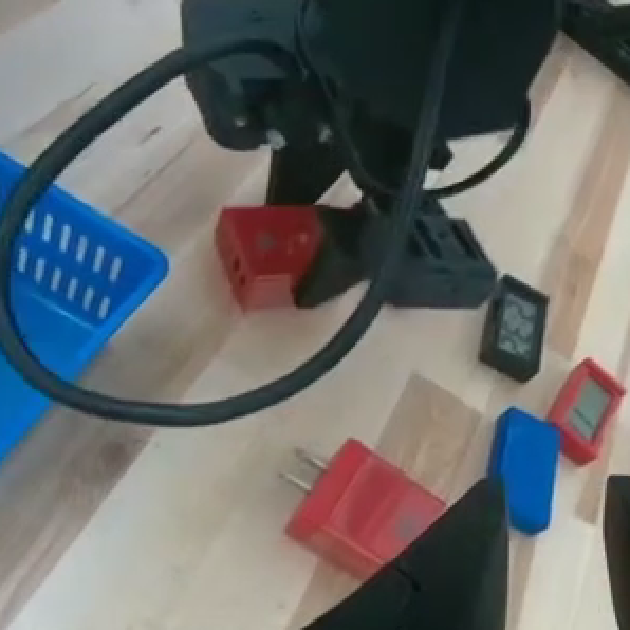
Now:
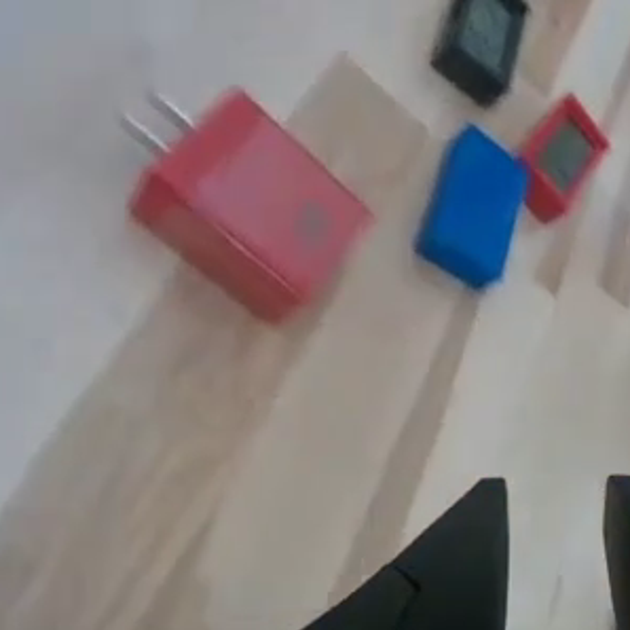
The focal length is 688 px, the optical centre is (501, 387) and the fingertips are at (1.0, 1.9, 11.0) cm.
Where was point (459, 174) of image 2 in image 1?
[507, 450]
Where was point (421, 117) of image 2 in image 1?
[475, 404]
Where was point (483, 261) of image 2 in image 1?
[534, 517]
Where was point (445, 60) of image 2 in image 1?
[489, 357]
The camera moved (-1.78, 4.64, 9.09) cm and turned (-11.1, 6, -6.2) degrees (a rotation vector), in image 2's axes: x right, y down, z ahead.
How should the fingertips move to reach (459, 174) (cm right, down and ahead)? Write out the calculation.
Same point in image 1: (507, 450)
Lens distortion: small
Corrected for the turn = (507, 450) rotated by (11.1, -6, 6.2) degrees = (435, 313)
Parallax in y = 313 − 174 = 139 px
Pixels from centre = 313 − 387 = -74 px
Depth = (focal length × move down − pixels from centre × move ahead) ÷ parallax = (688 × 4.64 − (-74) × 9.09) ÷ 139 = (3192.32 − (-672.66)) ÷ 139 = 3864.98 ÷ 139 = 27.8 cm
Right of the camera = (x − centre x) × depth ÷ focal length = (459 − 501) × 27.8 ÷ 688 = -1.7 cm
Down from the camera = (y − centre y) × depth ÷ focal length = (174 − 387) × 27.8 ÷ 688 = -8.6 cm
From the fingertips = (right, down, depth) − fingertips = (-1.7, -8.6, 27.8) − (1.0, 1.9, 11.0) = (-2.7, -10.5, 16.8) cm
Between the fingers? no
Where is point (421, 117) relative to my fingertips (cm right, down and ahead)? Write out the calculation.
Same point in image 1: (475, 404)
Lens distortion: small
Corrected for the turn = (475, 404) rotated by (11.1, -6, 6.2) degrees = (407, 262)
Parallax in y = 262 − 117 = 145 px
Pixels from centre = 262 − 387 = -125 px
Depth = (focal length × move down − pixels from centre × move ahead) ÷ parallax = (688 × 4.64 − (-125) × 9.09) ÷ 145 = (3192.32 − (-1136.25)) ÷ 145 = 4328.57 ÷ 145 = 29.9 cm
Right of the camera = (x − centre x) × depth ÷ focal length = (421 − 501) × 29.9 ÷ 688 = -3.5 cm
Down from the camera = (y − centre y) × depth ÷ focal length = (117 − 387) × 29.9 ÷ 688 = -11.7 cm
From the fingertips = (right, down, depth) − fingertips = (-3.5, -11.7, 29.9) − (1.0, 1.9, 11.0) = (-4.5, -13.6, 18.9) cm
Between the fingers? no
